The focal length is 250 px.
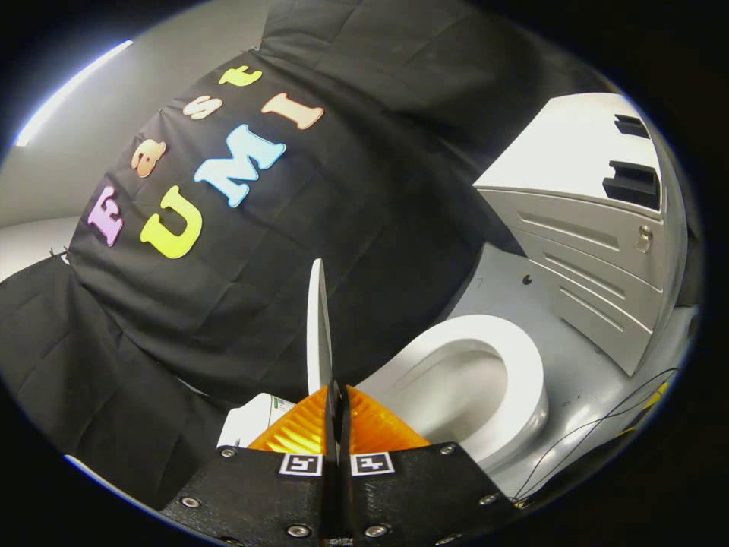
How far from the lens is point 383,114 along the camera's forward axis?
89.1 cm

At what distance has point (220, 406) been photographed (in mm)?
830

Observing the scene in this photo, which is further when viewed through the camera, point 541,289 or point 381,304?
point 381,304

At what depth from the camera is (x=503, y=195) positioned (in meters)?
0.378

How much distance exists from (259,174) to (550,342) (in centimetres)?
130.4

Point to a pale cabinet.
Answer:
(601, 250)

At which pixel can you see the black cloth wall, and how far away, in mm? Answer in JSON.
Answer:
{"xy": [320, 228], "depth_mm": 989}

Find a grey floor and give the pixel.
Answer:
(554,357)

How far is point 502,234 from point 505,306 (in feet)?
1.429

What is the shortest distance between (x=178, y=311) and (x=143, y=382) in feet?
1.380

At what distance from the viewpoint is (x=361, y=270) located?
41.23 inches

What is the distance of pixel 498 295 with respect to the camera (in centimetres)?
98.6

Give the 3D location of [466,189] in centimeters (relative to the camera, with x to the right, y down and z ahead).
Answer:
(48.6, -45.3, 104.6)

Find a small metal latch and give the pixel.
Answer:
(643, 238)

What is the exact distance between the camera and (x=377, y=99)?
2.750 feet

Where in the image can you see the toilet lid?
(318, 327)

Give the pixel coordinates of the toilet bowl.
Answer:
(456, 387)

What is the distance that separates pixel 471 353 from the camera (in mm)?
420

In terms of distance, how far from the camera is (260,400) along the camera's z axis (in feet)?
1.572

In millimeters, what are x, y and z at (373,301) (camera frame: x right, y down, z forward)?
(43, 138, 1080)

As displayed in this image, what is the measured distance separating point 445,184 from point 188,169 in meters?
1.189

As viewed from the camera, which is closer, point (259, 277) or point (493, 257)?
point (259, 277)
